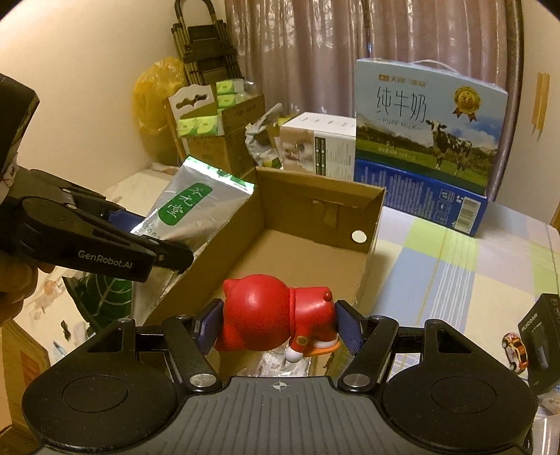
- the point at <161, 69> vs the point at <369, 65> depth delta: 0.81 m.
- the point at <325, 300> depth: 0.13 m.
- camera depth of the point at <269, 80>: 1.58 m.
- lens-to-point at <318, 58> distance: 1.29 m.
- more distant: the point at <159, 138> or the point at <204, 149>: The point at <159, 138>.
